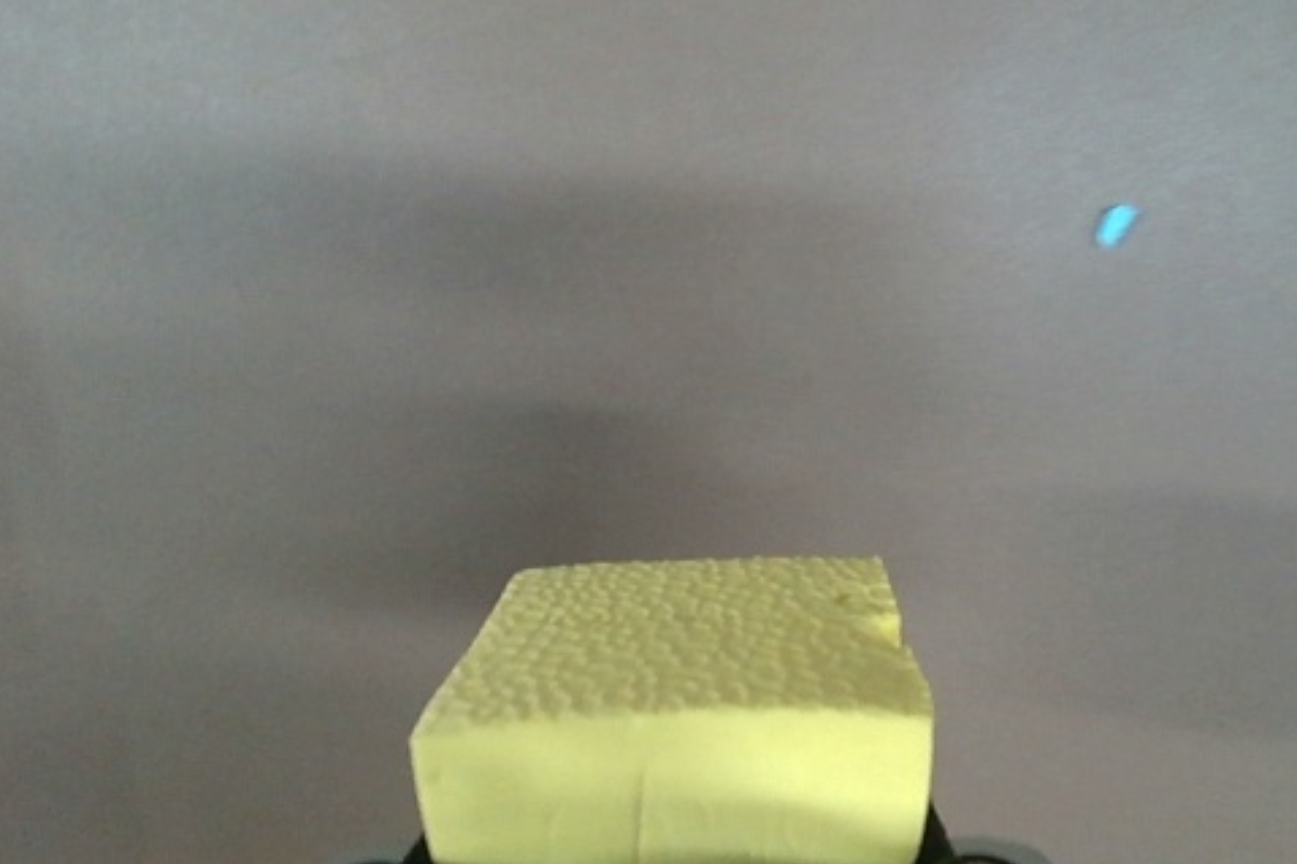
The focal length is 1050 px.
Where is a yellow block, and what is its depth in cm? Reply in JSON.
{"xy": [672, 754], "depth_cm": 11.3}
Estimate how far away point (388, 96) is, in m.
0.31
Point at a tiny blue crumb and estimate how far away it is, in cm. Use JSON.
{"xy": [1119, 220], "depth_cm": 29.3}
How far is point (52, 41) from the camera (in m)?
0.31
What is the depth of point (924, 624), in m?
0.32
